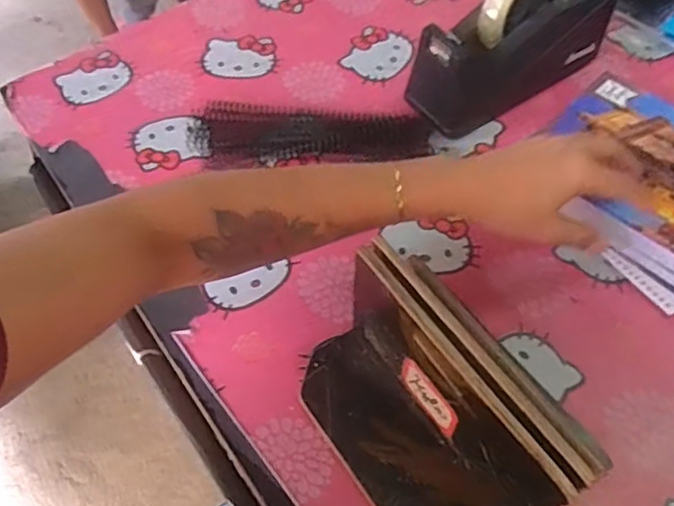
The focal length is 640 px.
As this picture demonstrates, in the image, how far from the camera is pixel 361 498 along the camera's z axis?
1.458ft

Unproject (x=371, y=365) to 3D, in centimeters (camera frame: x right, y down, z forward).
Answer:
(2.7, 9.0, 50.2)

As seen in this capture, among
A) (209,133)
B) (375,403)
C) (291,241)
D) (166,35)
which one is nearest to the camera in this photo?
(291,241)

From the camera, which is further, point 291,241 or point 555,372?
point 555,372

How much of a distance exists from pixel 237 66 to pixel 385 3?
204mm

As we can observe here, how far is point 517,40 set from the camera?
2.034ft

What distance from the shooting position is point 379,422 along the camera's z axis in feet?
1.55

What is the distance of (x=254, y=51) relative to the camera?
2.406ft

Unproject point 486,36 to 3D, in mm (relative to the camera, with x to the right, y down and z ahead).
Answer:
(141, -204, 627)

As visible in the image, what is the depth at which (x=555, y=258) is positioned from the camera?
0.56 metres

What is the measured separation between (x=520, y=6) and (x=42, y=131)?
495mm

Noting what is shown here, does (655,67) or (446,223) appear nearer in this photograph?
(446,223)

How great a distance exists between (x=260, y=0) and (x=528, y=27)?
1.097ft

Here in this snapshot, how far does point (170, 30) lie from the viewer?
0.74m

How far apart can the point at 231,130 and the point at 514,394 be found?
0.42m

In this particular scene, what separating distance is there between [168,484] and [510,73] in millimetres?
1127

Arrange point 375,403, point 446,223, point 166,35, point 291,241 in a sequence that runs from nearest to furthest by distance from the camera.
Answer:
1. point 291,241
2. point 375,403
3. point 446,223
4. point 166,35

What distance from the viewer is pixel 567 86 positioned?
0.70 metres

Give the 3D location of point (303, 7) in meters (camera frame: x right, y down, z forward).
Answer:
(-0.042, -0.295, 0.792)

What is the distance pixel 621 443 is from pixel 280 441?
0.25 metres

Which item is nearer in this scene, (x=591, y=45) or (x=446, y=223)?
(x=446, y=223)

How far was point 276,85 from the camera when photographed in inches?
27.60

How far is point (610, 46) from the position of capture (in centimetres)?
71.4
